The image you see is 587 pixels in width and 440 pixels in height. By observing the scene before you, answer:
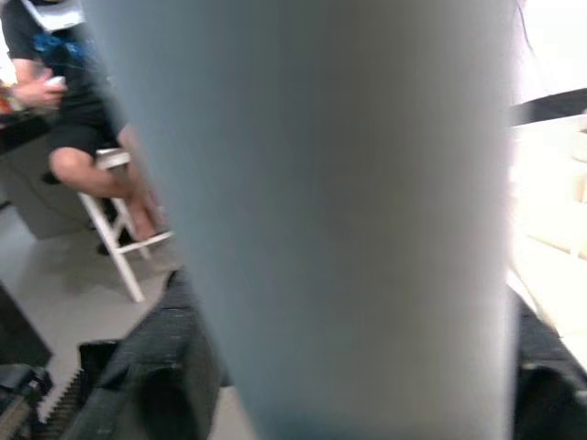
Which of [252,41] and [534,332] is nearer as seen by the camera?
[252,41]

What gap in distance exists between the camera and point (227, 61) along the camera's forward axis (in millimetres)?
43

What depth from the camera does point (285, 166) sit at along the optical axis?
47mm

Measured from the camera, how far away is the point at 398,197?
47 millimetres

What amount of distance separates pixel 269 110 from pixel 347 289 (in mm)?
27

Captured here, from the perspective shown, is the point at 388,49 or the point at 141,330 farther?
the point at 141,330

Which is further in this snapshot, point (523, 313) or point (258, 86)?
point (523, 313)

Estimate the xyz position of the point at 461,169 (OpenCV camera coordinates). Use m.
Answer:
(0.021, -0.006, 0.047)

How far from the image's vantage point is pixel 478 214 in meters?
0.050

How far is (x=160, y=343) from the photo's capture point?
64 mm

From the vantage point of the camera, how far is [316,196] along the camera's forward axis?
4.8cm

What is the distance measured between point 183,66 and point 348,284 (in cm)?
3.6

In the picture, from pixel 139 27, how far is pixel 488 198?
0.162 feet

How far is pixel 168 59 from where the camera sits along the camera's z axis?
0.147ft

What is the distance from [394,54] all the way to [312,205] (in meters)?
0.020

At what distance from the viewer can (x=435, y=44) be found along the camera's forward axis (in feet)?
0.139

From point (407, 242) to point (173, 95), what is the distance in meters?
0.036

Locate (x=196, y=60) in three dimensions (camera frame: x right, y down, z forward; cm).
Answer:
(-1.1, -1.9, 4.4)

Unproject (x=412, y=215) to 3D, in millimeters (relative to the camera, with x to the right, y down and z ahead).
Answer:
(16, 0, 48)

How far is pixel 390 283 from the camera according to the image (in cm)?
5.3
